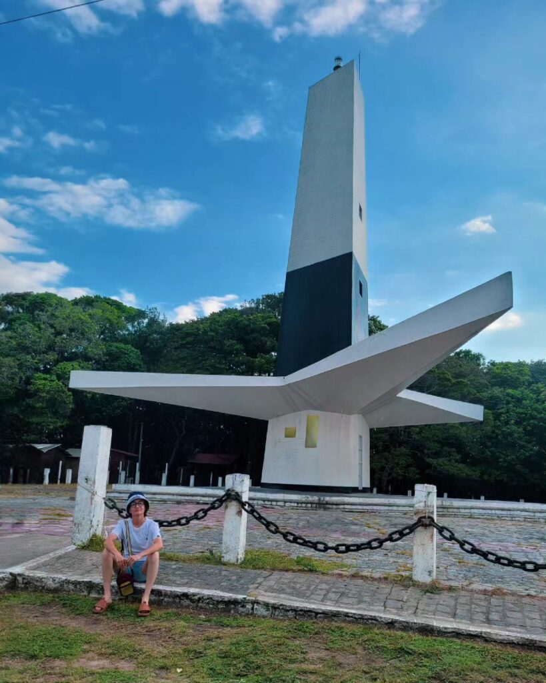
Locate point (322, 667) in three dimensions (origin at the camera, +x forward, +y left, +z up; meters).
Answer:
(2.95, -0.27, -1.81)

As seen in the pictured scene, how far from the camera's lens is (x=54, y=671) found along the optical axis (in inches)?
112

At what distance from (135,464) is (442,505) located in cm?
2139

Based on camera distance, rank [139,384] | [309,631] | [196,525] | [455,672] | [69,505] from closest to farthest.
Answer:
[455,672]
[309,631]
[196,525]
[69,505]
[139,384]

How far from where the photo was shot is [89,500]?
5594mm

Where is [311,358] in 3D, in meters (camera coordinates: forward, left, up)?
(14.55, -1.06, -0.47)

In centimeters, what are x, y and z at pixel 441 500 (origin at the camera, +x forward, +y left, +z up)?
(1209, -384, -362)

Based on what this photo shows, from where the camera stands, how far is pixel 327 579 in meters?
4.64

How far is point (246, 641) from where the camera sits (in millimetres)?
3295

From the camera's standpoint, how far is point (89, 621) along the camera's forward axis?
12.1 ft

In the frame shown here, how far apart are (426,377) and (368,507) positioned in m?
13.7

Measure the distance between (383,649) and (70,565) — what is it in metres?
2.96

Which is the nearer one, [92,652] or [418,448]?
[92,652]

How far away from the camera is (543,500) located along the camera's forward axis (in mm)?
23812

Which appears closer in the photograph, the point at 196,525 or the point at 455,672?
the point at 455,672

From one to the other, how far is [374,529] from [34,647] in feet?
21.1

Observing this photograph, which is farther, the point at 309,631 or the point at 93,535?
the point at 93,535

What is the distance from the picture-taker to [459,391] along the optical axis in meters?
24.0

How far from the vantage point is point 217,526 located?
27.0 feet

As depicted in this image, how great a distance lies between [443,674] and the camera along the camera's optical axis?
2.88 meters

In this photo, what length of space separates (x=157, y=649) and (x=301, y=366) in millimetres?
11705

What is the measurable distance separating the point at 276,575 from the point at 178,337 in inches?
944

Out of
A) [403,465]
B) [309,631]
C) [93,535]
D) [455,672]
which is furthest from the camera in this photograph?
[403,465]
